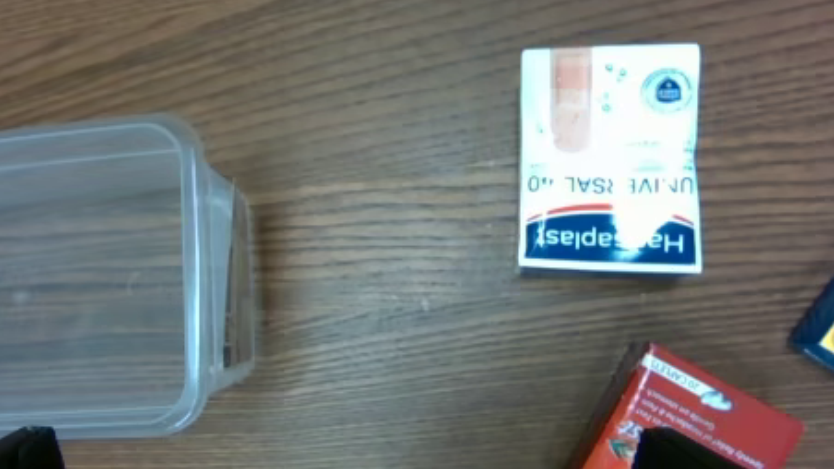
Operator: Determine how far the end effector tips are from the red box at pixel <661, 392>. [inches] Digits only.
Robot: 8.8
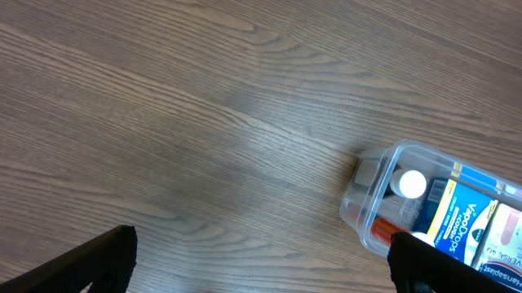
Operator: Determine how far the end effector tips are from the white cap at pixel <409, 183>. [inches] Digits only.
Robot: 9.2
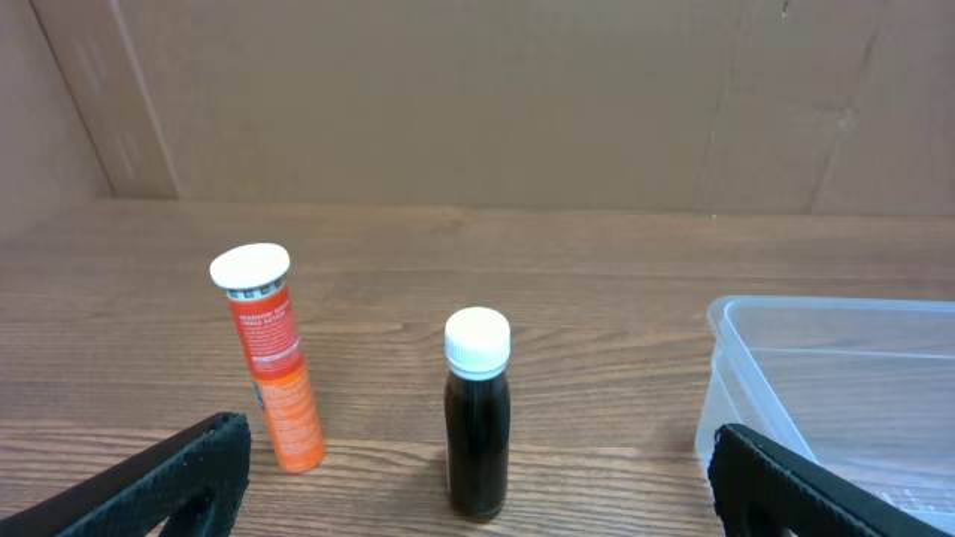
Operator: Determine how far the end effector tips are from the white cap at pixel <475, 328>. [inches] Digits only.
Robot: 4.7
